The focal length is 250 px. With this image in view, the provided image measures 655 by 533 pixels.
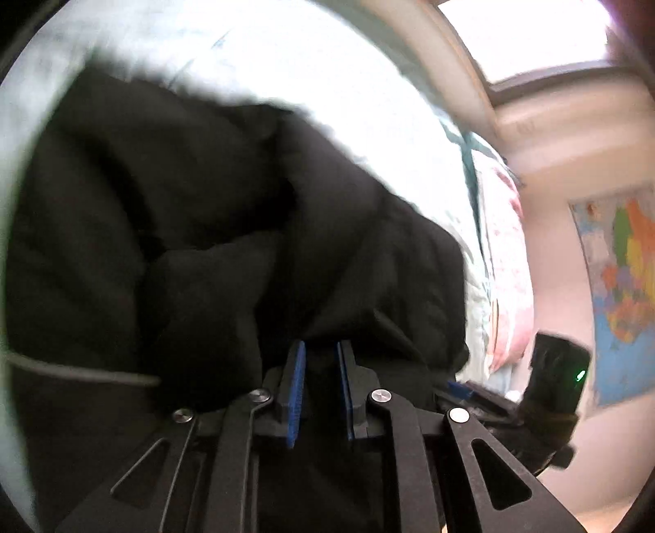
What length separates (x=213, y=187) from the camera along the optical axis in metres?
0.13

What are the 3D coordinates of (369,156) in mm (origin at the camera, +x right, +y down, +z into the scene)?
(63, -165, 312)

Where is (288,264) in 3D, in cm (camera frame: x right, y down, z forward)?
(-1.7, -0.7, 12.5)

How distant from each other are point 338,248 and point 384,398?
0.08 m

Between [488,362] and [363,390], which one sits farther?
[488,362]

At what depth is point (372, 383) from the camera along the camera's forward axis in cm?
8.7

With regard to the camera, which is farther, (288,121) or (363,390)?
(288,121)

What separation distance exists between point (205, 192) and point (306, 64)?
0.28 metres

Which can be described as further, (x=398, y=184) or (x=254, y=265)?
(x=398, y=184)

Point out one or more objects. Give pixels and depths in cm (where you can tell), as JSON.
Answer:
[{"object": "window", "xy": [528, 37]}, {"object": "pink patterned pillow", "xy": [508, 262], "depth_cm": 63.8}, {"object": "colourful wall map", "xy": [626, 287]}]

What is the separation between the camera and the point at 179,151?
11.6cm

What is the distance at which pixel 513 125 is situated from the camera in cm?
69.3

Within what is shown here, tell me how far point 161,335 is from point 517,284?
0.86 m

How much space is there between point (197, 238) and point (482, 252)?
794mm

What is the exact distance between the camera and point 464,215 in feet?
2.06

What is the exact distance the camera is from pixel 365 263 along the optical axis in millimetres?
145

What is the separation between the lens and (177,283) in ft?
0.32

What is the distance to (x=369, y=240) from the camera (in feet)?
0.49
